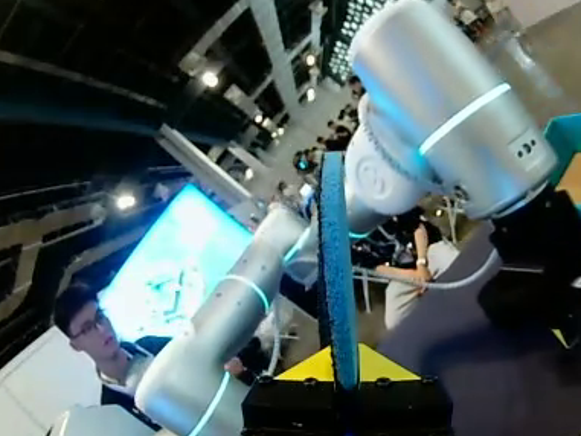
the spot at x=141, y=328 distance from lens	5.7 feet
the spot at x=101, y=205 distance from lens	20.8 feet
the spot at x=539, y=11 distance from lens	11.4 feet
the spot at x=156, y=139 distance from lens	22.0 feet
